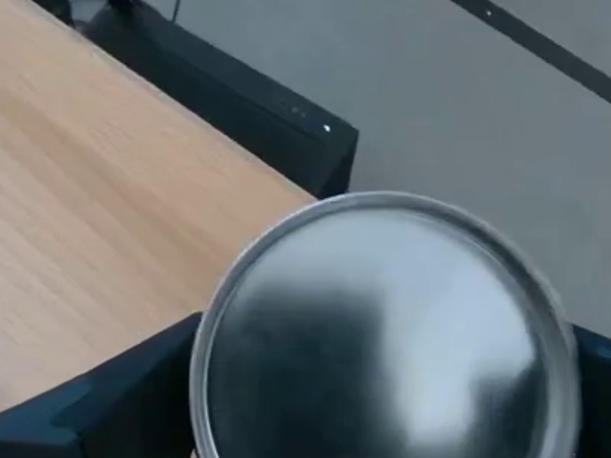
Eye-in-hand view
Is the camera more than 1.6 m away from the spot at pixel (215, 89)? No
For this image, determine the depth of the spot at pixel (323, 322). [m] 0.086
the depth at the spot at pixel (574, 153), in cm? 125.7
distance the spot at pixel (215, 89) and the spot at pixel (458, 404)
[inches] 27.9
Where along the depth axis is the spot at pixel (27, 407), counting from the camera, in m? 0.066
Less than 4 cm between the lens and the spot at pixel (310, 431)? No
